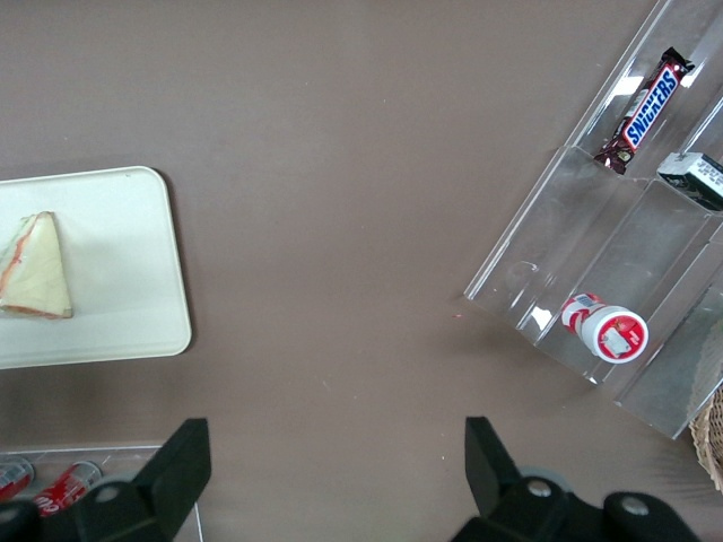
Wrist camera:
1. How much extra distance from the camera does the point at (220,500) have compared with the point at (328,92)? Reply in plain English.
Depth difference is 11.3 cm.
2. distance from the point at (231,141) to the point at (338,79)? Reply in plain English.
I get 15.8 cm.
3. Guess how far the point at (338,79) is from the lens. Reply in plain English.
Around 55.6 cm.
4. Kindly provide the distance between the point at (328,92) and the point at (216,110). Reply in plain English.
~14.5 cm
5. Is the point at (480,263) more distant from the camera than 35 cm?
Yes
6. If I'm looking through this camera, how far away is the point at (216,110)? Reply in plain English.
Roughly 57.2 cm.
